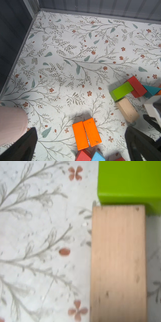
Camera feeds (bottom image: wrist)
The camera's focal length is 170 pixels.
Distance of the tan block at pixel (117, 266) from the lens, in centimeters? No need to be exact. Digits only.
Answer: 9
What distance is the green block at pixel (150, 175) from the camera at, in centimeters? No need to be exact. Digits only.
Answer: 9
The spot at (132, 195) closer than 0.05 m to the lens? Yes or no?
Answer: No.
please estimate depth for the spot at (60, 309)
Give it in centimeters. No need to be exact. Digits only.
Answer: 12
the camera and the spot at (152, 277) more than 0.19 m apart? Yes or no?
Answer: No.
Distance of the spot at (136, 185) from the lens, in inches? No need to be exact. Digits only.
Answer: 4
